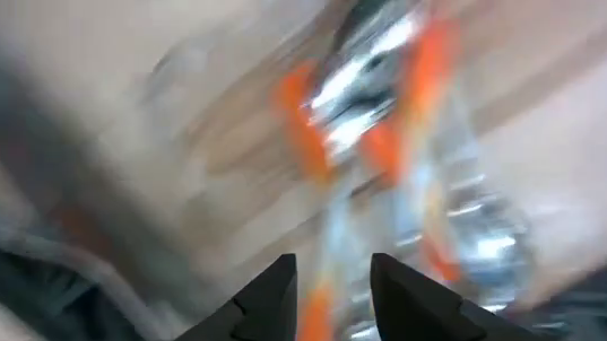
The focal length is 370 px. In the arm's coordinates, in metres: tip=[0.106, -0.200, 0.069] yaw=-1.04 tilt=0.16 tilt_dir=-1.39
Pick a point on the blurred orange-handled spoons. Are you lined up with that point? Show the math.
Blurred orange-handled spoons: at (371, 102)
Going straight down, the gripper lands at: (298, 183)
Error right in the image ≈ 0.035 m
Error up in the image ≈ 0.038 m
Image right, in the arm's axes = (cos(yaw), sin(yaw)) = (cos(-1.04), sin(-1.04)) = (0.506, -0.862)
Image up, in the arm's axes = (-sin(yaw), cos(yaw)) = (0.862, 0.506)
Move = error right * image right + error up * image up = 0.035 * (0.506, -0.862) + 0.038 * (0.862, 0.506) = (0.050, -0.011) m
Goal = tip + move = (0.106, -0.200) + (0.050, -0.011) = (0.156, -0.211) m
Distance to move = sqrt(0.050^2 + (-0.011)^2) = 0.051 m
Lined up (within 0.02 m)? 0.051 >= 0.02, so no
